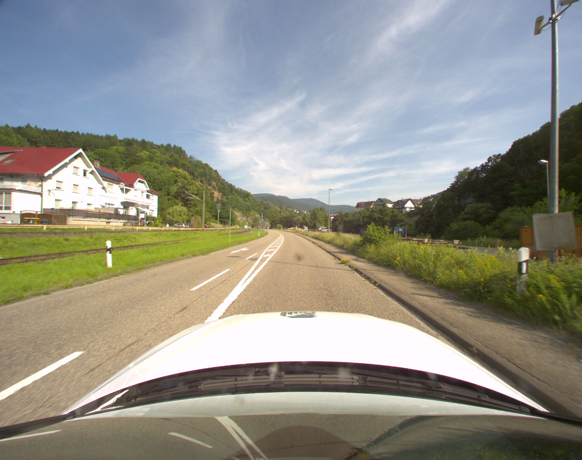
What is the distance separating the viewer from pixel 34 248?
1231cm

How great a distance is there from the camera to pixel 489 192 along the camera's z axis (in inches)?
3095

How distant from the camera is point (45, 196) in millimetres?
29317

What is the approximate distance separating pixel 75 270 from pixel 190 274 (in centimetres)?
373

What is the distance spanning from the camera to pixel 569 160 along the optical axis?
6370 centimetres

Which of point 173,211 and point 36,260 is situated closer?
point 36,260

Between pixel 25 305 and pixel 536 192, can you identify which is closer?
pixel 25 305

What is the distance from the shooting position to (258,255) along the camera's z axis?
43.6 feet

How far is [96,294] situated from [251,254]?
884cm

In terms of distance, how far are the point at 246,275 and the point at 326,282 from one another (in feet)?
8.96

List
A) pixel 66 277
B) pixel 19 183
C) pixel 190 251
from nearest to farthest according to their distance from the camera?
pixel 66 277, pixel 190 251, pixel 19 183

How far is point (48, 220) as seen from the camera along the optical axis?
25.3 meters

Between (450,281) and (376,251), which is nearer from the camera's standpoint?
(450,281)

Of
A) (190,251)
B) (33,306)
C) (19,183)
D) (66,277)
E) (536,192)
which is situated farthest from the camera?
(536,192)

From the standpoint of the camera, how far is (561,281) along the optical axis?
339cm

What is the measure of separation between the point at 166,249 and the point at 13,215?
27378 mm

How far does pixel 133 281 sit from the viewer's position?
6834 millimetres

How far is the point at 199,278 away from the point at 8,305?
12.8 feet

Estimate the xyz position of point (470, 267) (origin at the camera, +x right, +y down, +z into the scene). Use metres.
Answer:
(4.17, 0.91, 5.16)

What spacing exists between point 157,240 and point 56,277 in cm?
1831

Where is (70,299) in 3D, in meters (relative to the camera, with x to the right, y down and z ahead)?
(-5.24, 1.62, 5.08)

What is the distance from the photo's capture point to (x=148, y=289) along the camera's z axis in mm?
5729

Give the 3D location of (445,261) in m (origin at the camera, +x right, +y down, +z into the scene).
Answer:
(4.41, 0.96, 6.38)
